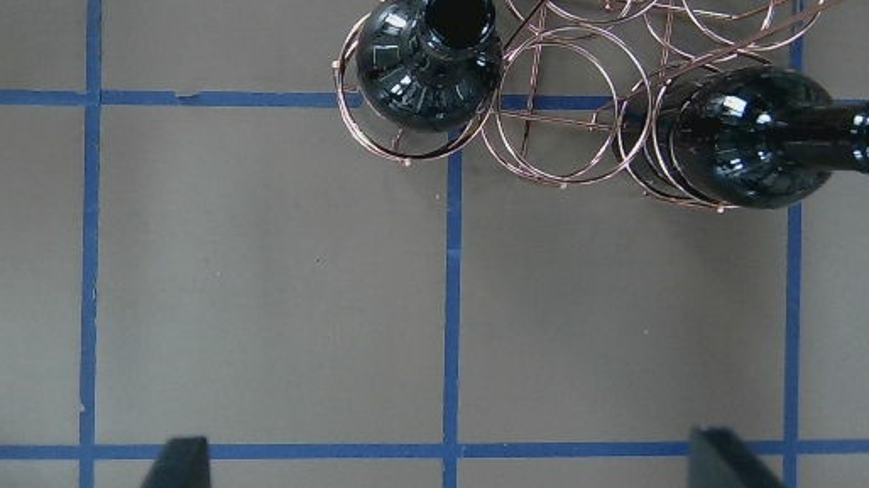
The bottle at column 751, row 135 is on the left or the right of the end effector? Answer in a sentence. Aligning the TCP with the bottle at column 751, row 135 requires a shift to the right.
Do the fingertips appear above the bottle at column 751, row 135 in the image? No.
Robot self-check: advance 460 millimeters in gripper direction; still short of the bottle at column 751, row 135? no
